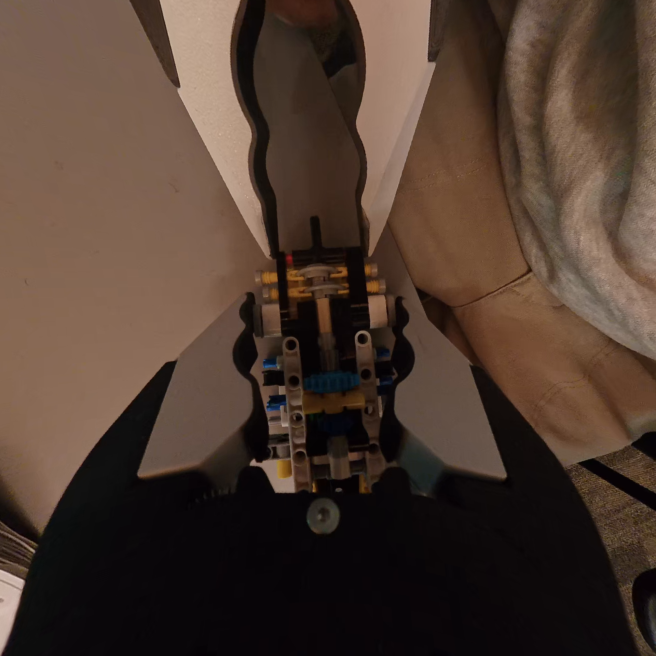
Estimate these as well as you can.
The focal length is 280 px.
The distance from the camera to the spot at pixel <642, 552> is 40 inches.
From the camera, the spot at pixel <31, 265> is more distant than the spot at pixel <105, 547> by 4 inches.
From the camera, the spot at pixel <584, 293> is more distant than the spot at pixel <216, 19> by 3 inches.
The depth at the spot at pixel <170, 427> is 3 inches.
The picture puts the spot at pixel <183, 441> at a depth of 3 inches.
The estimated distance from the spot at pixel <105, 547> to the spot at pixel <216, 19> is 5 inches.
